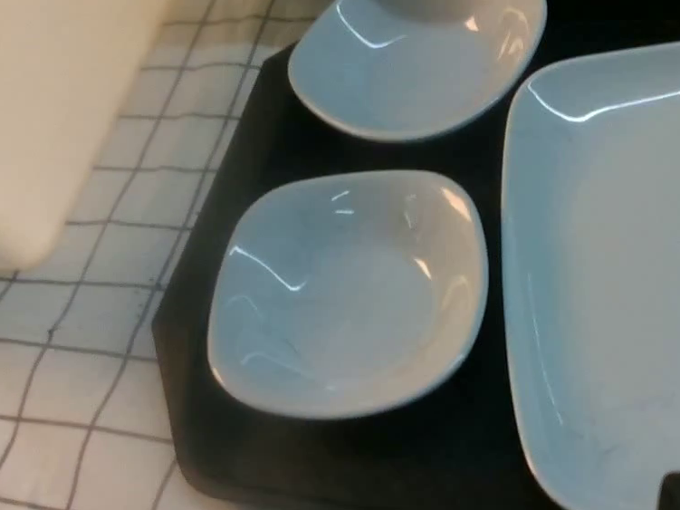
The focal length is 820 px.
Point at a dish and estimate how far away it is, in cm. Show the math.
Pixel: (354, 272)
Edge pixels: (215, 294), (486, 294)
Size in the image = 486 - 215 = 271 px
Real size ≈ 12.7 cm
Distance from the camera = focal length · real size / size in the image = 820 · 12.7 / 271 = 38.4 cm
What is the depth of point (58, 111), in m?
0.456
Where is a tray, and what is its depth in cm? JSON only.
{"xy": [418, 468], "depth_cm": 35.5}
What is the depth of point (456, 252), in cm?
39.6
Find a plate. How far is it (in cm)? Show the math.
Pixel: (414, 52)
Edge pixels: (291, 58), (529, 58)
Size in the image = 529 - 291 = 238 px
Real size ≈ 12.8 cm
Distance from the camera = focal length · real size / size in the image = 820 · 12.8 / 238 = 44.1 cm
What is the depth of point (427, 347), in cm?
38.1
